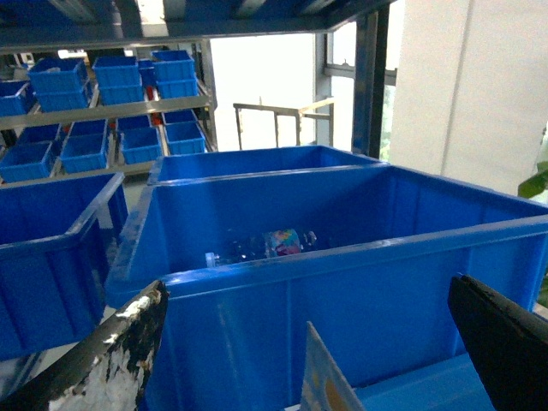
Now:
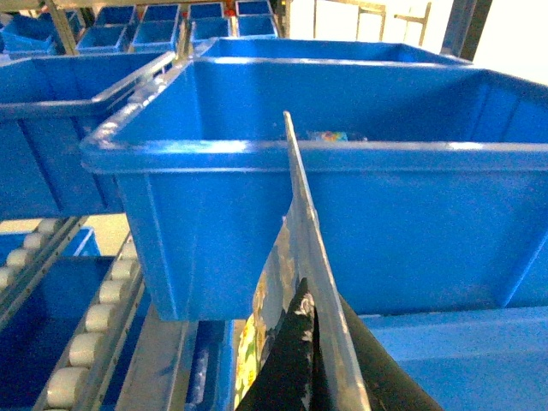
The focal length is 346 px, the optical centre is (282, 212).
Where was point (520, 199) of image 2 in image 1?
[440, 273]
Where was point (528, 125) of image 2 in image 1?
[431, 207]
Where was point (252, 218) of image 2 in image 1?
[250, 324]
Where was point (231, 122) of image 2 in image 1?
[191, 233]
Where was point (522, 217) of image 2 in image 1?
[445, 285]
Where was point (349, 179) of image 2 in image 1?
[321, 280]
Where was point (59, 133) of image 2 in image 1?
[31, 269]
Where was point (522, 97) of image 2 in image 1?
[421, 187]
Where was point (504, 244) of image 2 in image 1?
[438, 307]
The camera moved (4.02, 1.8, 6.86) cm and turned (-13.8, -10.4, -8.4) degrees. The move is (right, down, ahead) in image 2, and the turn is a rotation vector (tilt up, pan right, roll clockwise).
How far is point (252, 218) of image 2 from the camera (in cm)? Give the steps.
Same point in image 1: (250, 324)
Lens distortion: small
Corrected for the turn = (250, 324) rotated by (13.8, 10.4, 8.4) degrees = (304, 236)
Parallax in x = 304 - 252 = 52 px
Pixels from centre = 304 - 282 = 22 px
Depth = (focal length * move right - pixels from centre * move ahead) / parallax = (346 * 4.02 - 22 * 6.86) / 52 = (1390.92 - 150.92) / 52 = 1240 / 52 = 23.8 cm
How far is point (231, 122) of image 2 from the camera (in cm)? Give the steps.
Same point in image 1: (191, 233)
Lens distortion: small
Corrected for the turn = (191, 233) rotated by (13.8, 10.4, 8.4) degrees = (259, 141)
Parallax in x = 259 - 231 = 28 px
Pixels from centre = 259 - 282 = -23 px
Depth = (focal length * move right - pixels from centre * move ahead) / parallax = (346 * 4.02 - (-23) * 6.86) / 28 = (1390.92 - (-157.78)) / 28 = 1548.7 / 28 = 55.3 cm
